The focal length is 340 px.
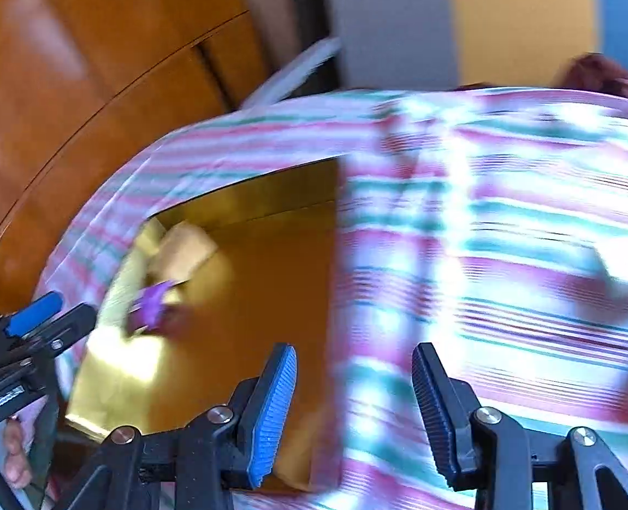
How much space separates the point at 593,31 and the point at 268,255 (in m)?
0.883

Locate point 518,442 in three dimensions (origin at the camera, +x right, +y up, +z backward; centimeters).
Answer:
(4.6, -4.3, -5.8)

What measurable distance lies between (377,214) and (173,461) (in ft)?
0.901

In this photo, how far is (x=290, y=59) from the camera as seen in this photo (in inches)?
51.68

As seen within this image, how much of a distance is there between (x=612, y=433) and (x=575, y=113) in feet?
1.132

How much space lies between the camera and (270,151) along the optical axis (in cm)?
47.4

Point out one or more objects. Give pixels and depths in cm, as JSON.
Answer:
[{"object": "tin", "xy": [262, 273], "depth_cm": 32.0}, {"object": "purple packet", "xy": [153, 303], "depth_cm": 31.9}]

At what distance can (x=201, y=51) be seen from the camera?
40.64 inches

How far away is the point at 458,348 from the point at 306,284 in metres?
0.141

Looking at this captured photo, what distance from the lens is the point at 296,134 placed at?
0.474m

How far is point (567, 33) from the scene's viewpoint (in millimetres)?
495

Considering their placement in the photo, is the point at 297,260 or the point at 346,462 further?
the point at 297,260

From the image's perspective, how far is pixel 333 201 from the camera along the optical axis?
343 mm

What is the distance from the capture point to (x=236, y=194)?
1.163 feet

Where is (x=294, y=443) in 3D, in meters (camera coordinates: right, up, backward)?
(-0.016, -0.130, -0.207)

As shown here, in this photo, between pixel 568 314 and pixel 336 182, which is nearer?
pixel 568 314

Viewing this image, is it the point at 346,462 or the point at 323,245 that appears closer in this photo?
the point at 346,462

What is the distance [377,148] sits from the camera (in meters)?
0.377
